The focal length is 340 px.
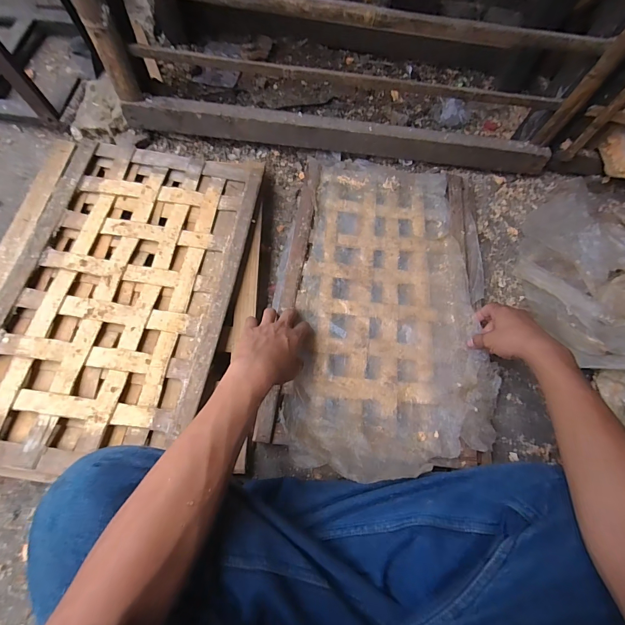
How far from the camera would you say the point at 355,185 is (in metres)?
0.683

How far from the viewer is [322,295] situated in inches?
23.10

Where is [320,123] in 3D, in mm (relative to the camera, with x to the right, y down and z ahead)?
(16, -366, 666)

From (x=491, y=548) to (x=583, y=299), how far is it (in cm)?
44.8

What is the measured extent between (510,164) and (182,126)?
0.672 m

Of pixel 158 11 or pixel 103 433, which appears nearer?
pixel 103 433

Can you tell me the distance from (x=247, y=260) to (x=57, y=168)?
1.228 ft

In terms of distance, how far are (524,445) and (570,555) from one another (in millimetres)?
246

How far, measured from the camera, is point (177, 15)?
2.546 ft

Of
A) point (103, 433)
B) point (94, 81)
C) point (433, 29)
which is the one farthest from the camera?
point (94, 81)

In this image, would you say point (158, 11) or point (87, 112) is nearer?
point (87, 112)

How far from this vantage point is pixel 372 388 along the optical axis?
52.7 centimetres

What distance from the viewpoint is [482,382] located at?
1.732ft

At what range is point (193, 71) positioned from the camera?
772 mm

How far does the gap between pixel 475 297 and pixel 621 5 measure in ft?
1.532

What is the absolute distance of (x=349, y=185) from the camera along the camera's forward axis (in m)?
0.683

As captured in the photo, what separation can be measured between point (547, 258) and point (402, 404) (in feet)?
1.283

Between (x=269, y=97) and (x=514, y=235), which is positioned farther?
(x=269, y=97)

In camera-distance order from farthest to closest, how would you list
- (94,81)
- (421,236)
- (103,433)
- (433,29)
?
1. (94,81)
2. (421,236)
3. (433,29)
4. (103,433)

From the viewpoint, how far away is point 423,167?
0.744 meters

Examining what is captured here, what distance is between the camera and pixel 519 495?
1.154ft

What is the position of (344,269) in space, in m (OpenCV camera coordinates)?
(0.058, -0.076, 0.612)

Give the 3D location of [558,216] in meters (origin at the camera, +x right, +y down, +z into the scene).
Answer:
(0.465, -0.180, 0.650)
